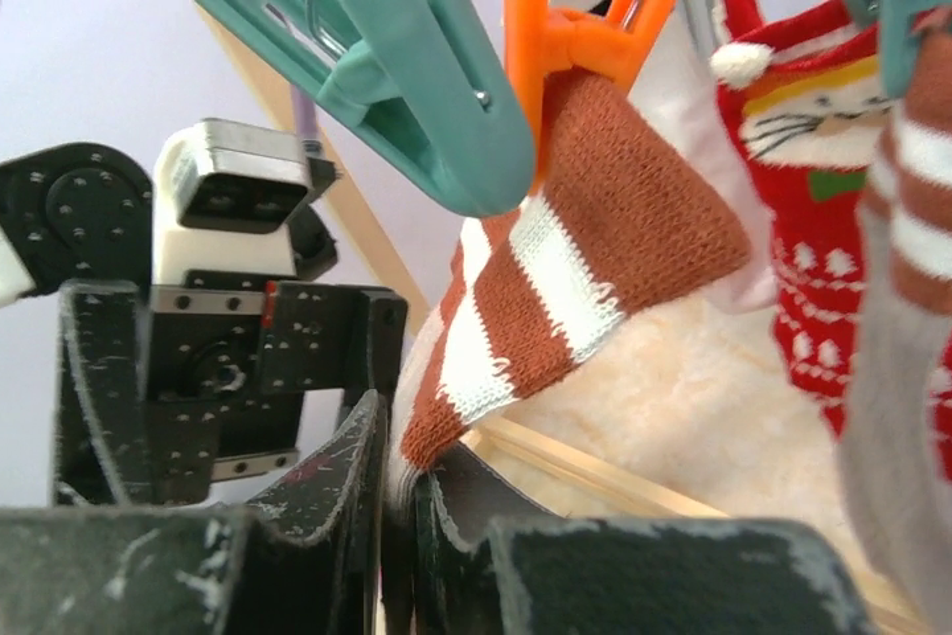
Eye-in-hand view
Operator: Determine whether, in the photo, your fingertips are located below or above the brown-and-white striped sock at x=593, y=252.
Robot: Below.
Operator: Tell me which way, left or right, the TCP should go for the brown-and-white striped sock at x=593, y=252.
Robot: Right.
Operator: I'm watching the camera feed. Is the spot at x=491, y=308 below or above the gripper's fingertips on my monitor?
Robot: Above.
